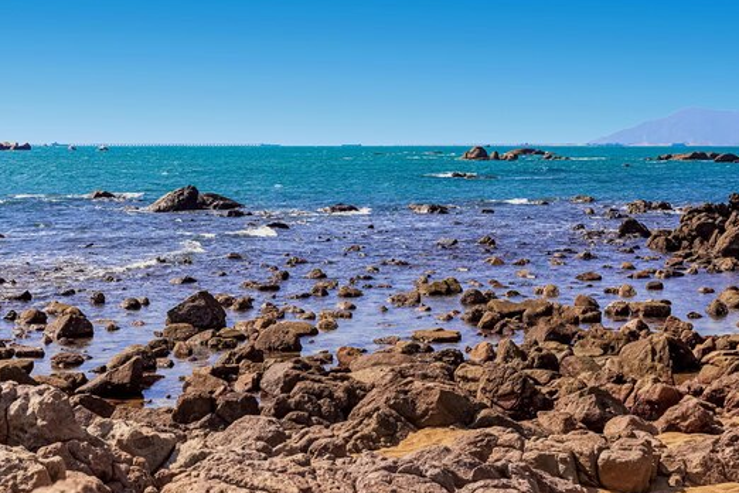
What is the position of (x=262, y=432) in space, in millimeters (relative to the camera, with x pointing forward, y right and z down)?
(15575, -1890, 3292)

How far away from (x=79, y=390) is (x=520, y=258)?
30.2 meters

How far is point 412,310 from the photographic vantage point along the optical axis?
110 ft

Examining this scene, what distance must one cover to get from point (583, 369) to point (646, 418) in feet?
13.4

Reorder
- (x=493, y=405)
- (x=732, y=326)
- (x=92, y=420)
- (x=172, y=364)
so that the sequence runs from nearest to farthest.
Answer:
1. (x=92, y=420)
2. (x=493, y=405)
3. (x=172, y=364)
4. (x=732, y=326)

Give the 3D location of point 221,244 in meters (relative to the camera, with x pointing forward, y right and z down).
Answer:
(53.55, -8.99, -0.13)

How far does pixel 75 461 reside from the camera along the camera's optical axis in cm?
1085

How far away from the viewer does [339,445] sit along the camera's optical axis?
1537cm

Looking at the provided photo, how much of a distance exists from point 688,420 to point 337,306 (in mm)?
17802

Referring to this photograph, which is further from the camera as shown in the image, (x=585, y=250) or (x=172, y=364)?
(x=585, y=250)

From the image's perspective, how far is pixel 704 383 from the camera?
21.9 m

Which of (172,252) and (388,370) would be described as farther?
(172,252)

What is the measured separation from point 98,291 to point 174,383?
14871mm

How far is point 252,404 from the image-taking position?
1907 cm

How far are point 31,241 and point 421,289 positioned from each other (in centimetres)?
2857

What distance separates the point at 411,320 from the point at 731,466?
689 inches

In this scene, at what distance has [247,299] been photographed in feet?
113

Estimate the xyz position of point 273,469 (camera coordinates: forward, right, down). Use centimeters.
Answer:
(1140, -124, 289)

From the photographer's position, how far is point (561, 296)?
35937mm

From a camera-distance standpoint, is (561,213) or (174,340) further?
(561,213)

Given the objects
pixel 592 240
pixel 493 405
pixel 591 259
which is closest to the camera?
pixel 493 405

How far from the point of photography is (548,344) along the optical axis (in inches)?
1045

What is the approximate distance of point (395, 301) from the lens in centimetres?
3497
